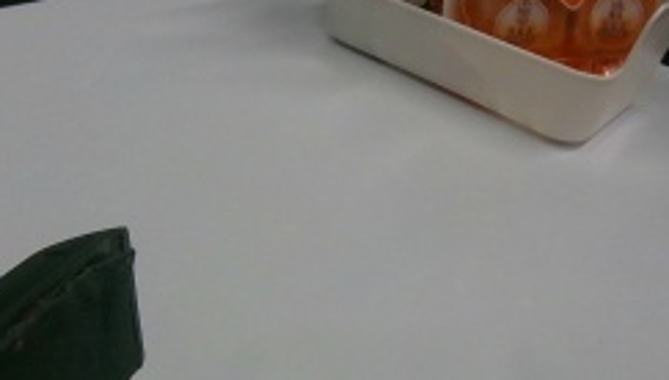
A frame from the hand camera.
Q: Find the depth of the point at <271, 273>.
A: 25.2cm
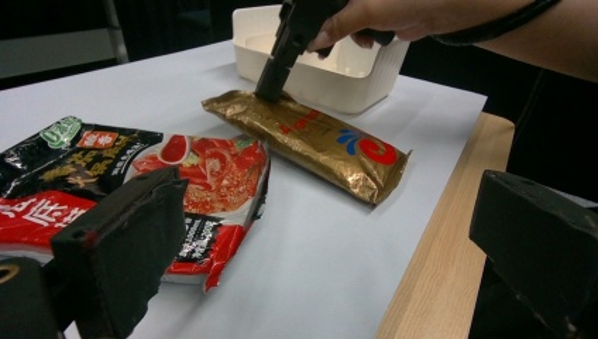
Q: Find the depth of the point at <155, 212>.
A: 7.3cm
